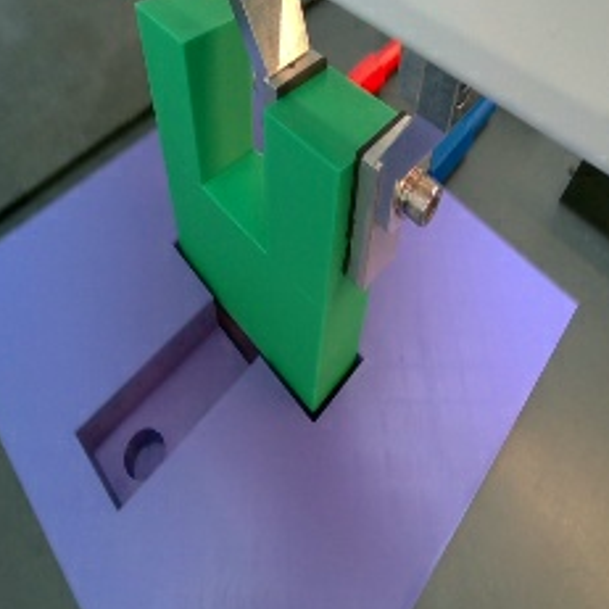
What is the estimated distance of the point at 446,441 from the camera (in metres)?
0.177

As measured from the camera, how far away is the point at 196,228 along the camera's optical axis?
193mm

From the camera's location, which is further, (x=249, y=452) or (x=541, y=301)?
(x=541, y=301)

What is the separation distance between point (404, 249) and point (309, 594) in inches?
5.28

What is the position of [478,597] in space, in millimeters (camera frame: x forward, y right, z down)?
(199, 85, 107)

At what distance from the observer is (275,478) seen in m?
0.167

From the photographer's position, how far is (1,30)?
0.274 m

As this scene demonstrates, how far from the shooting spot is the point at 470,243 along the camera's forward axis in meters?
0.223

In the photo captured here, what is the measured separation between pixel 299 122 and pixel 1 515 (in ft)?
0.698

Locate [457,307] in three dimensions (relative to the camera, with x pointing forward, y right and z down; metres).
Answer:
(0.206, 0.076, 0.001)

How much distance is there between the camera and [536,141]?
345 mm

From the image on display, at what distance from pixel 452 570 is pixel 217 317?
5.99 inches

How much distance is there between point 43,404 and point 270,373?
0.322ft

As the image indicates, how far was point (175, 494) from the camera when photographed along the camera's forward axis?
0.163 m

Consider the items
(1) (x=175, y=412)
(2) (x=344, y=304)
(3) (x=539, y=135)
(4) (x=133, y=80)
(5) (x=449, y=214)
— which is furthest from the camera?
(3) (x=539, y=135)

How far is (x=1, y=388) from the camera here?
17.8 cm

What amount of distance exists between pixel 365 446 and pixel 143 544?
0.301ft

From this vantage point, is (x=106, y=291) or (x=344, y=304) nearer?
(x=344, y=304)

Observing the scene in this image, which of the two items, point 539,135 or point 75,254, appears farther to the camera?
point 539,135

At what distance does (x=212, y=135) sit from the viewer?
0.164 meters

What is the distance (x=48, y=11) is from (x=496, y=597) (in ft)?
1.278

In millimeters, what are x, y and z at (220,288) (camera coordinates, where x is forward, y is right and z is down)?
(199, -41, -6)

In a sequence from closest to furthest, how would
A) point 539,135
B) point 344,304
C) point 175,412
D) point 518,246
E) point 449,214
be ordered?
point 344,304 < point 175,412 < point 449,214 < point 518,246 < point 539,135
